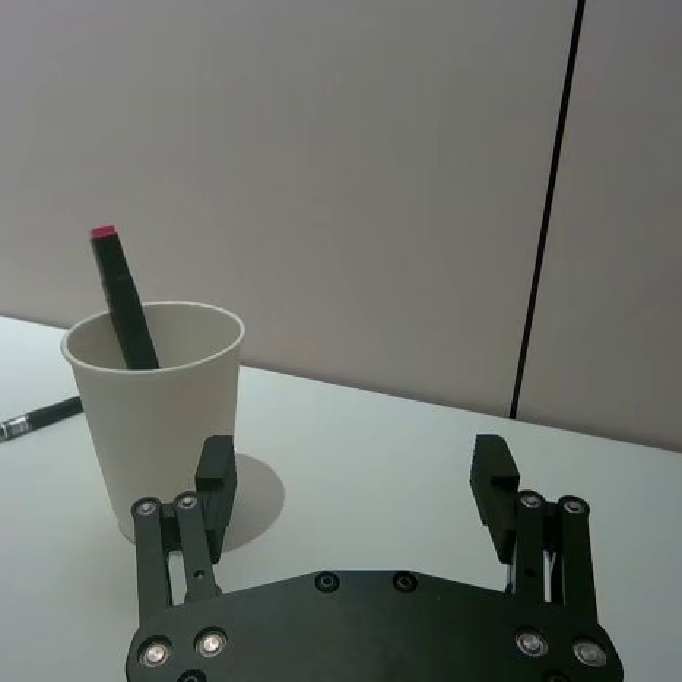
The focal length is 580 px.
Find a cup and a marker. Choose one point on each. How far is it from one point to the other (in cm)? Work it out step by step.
Cup: at (151, 419), depth: about 25.6 cm
Marker: at (126, 308), depth: about 30.0 cm
Gap across the image: about 5.7 cm
Depth gap = 30.0 - 25.6 = 4.4 cm
Distance = sqrt(gap across the image^2 + depth gap^2) = sqrt(5.7^2 + 4.4^2) = 7.2 cm
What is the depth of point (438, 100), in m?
0.370
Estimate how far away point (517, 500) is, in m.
0.150
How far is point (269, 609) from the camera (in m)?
0.113
